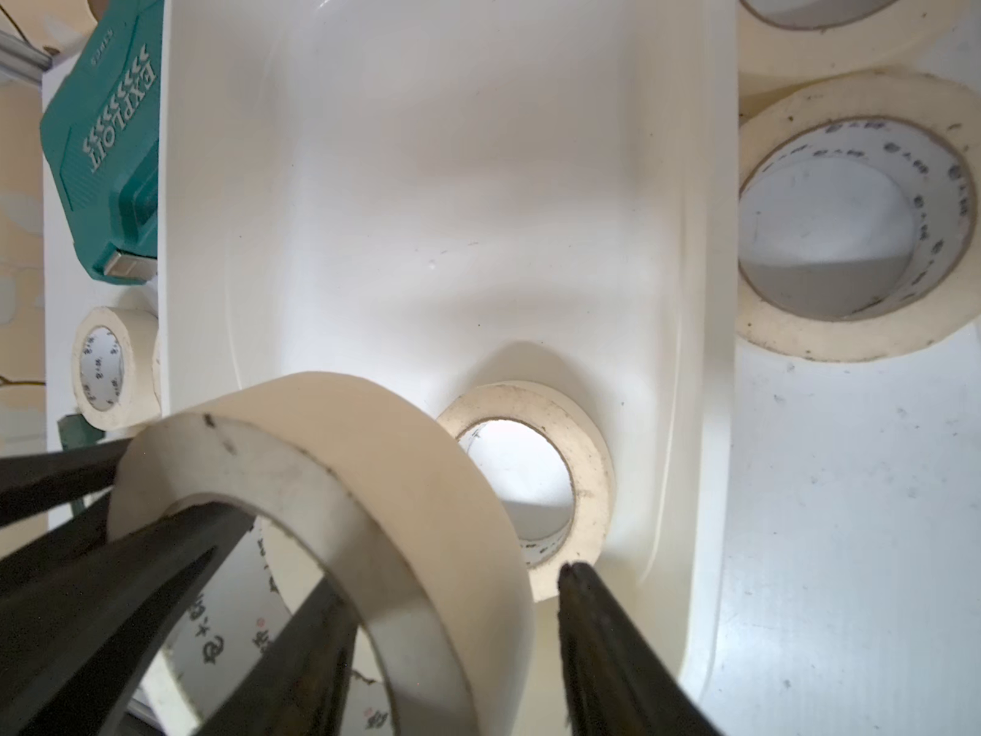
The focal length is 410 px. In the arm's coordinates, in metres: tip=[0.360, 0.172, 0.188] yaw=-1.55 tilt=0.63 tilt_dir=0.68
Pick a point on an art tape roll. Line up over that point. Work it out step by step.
Art tape roll: at (904, 124)
Where the gripper would land: (563, 457)
Gap right in the picture ≈ 0.143 m
Gap up in the picture ≈ 0.146 m
Picture right, in the arm's axes = (cos(yaw), sin(yaw)) = (cos(-1.55), sin(-1.55)) = (0.021, -1.000)
Picture up, in the arm's axes = (-sin(yaw), cos(yaw)) = (1.000, 0.021)
Move = gap right × picture right + gap up × picture up = 0.143 × (0.021, -1.000) + 0.146 × (1.000, 0.021) = (0.149, -0.140) m
Target = tip + move = (0.360, 0.172) + (0.149, -0.140) = (0.509, 0.032) m
Distance to move = √(0.149² + (-0.140)²) = 0.204 m
Lined up to begin with (within 0.02 m)? 0.204 ≥ 0.02, so no
